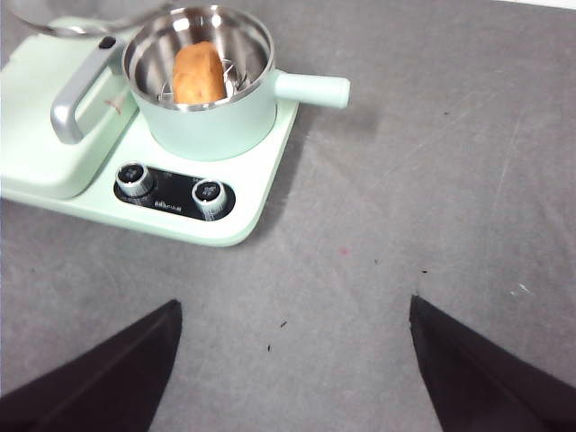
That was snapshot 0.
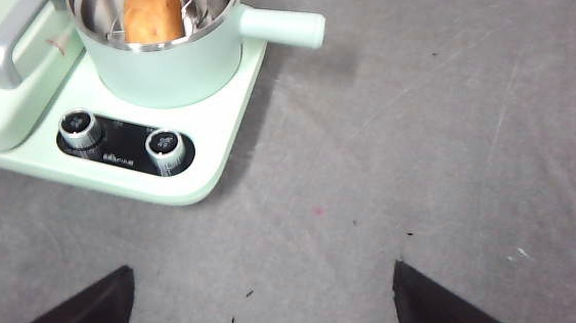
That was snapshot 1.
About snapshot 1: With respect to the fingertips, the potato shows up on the left side of the frame.
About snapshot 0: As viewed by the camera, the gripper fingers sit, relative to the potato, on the right.
